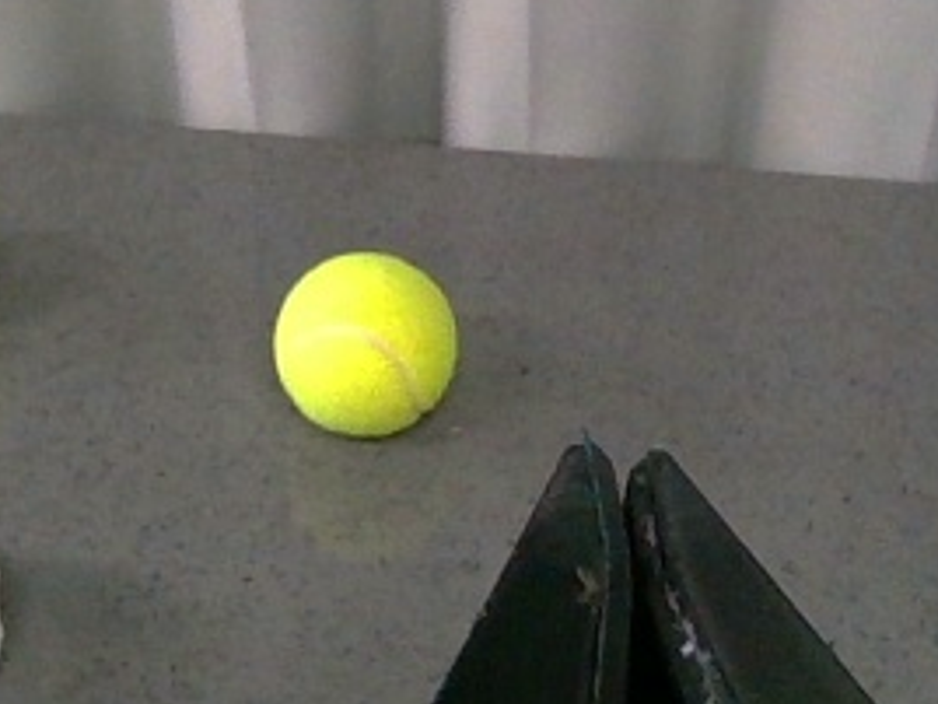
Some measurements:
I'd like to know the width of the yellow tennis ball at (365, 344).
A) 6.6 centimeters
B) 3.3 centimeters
A)

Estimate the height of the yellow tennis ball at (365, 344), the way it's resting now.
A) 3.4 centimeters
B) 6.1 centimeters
B)

